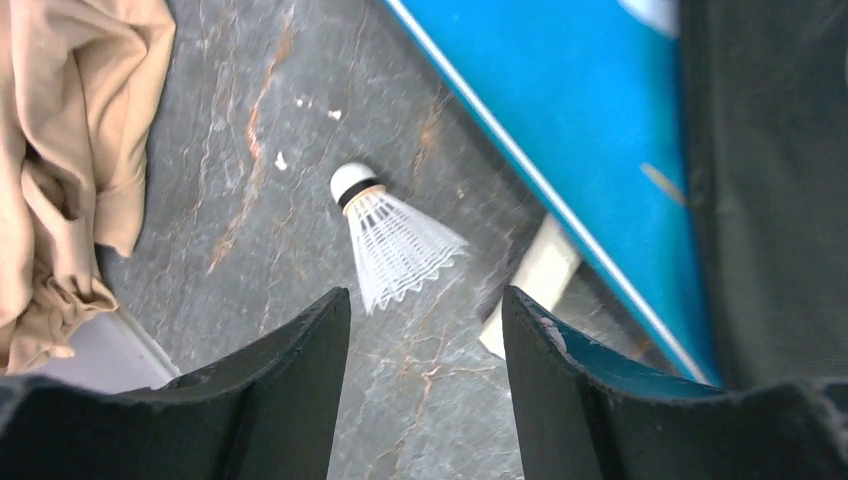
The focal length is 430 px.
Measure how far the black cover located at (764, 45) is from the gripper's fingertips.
158 mm.
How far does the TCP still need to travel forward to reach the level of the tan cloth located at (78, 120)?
134 mm.
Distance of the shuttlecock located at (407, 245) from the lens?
253 mm.
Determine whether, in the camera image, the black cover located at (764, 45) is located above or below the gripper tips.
Above.
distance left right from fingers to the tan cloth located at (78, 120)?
203 mm left.
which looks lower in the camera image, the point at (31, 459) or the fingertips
The point at (31, 459).
